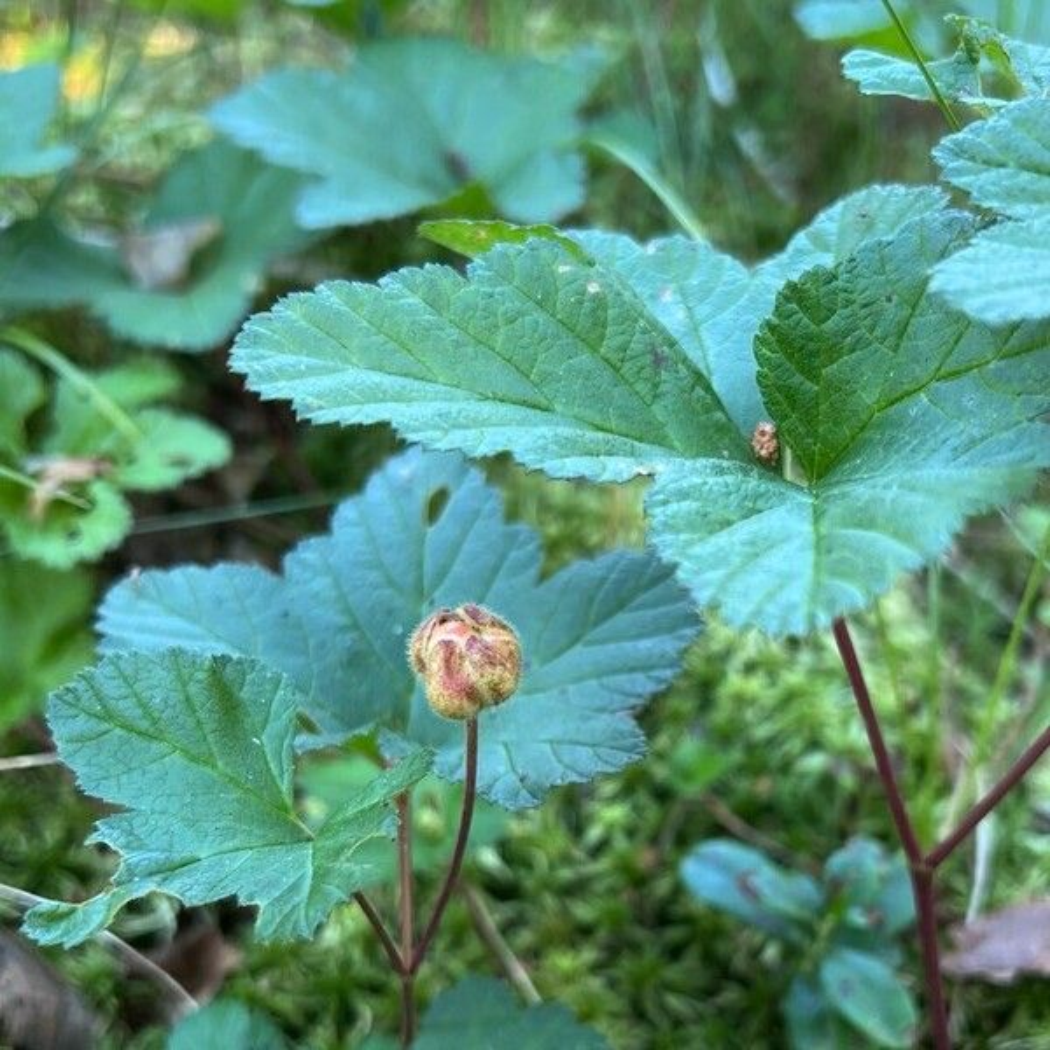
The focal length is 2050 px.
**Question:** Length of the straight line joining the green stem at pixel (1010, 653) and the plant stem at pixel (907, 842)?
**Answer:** around 3.7 centimeters

